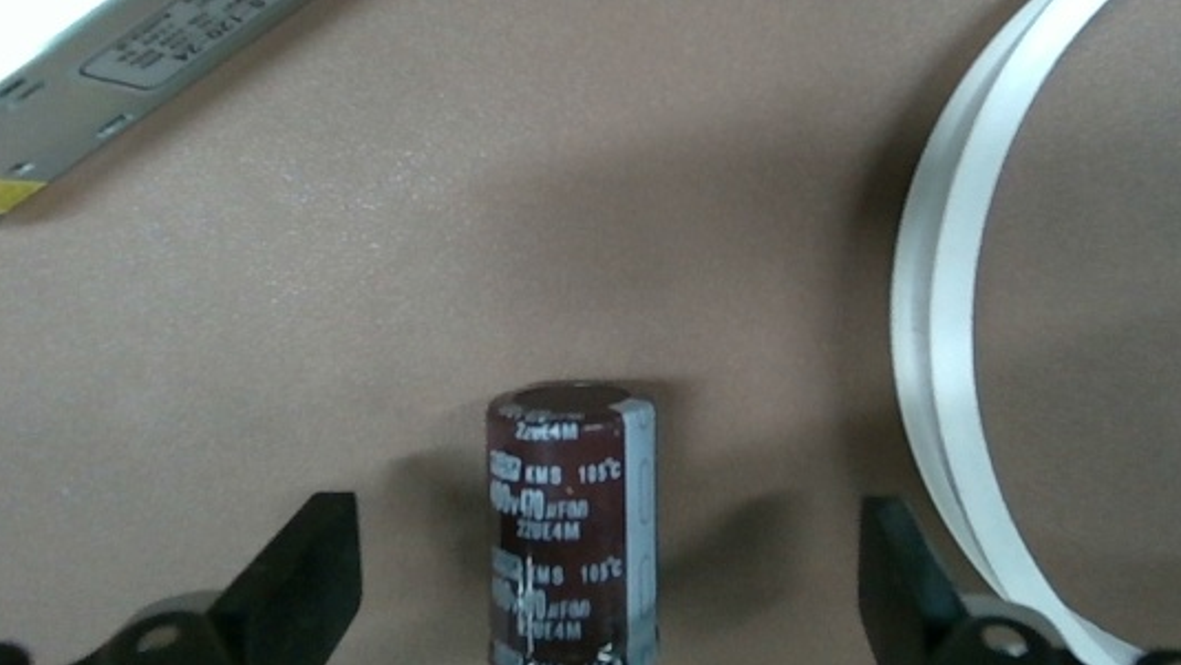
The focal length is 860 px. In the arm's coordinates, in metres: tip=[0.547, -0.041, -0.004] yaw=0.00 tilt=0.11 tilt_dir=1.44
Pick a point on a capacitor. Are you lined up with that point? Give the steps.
Capacitor: pixel (572, 531)
Going straight down, the gripper lands at: (609, 543)
Offset right in the picture ≈ -0.005 m
Offset up in the picture ≈ 0.011 m
Picture right, in the arm's axes = (cos(yaw), sin(yaw)) = (cos(0.00), sin(0.00)) = (1.000, 0.000)
Picture up, in the arm's axes = (-sin(yaw), cos(yaw)) = (0.000, 1.000)
Move = offset right × picture right + offset up × picture up = -0.005 × (1.000, 0.000) + 0.011 × (0.000, 1.000) = (-0.005, 0.011) m
New position = tip + move = (0.547, -0.041) + (-0.005, 0.011) = (0.542, -0.030) m
Length of the move = √((-0.005)² + 0.011²) = 0.012 m
Lined up (within 0.02 m)? 0.012 < 0.02, so yes
